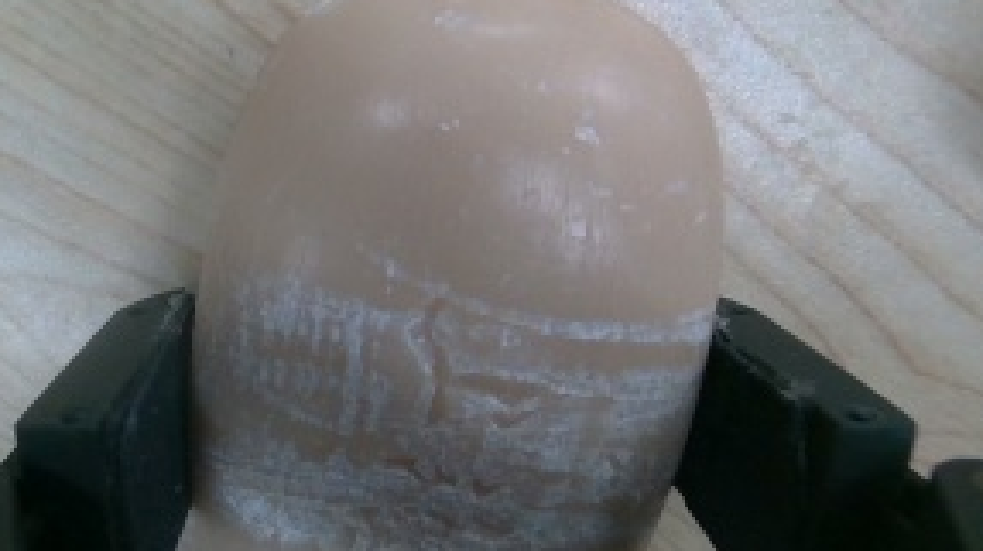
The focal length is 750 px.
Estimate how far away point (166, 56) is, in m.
0.088
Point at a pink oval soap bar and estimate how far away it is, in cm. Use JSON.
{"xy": [457, 289], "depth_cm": 6.7}
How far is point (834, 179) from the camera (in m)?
0.093
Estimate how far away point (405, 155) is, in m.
0.066
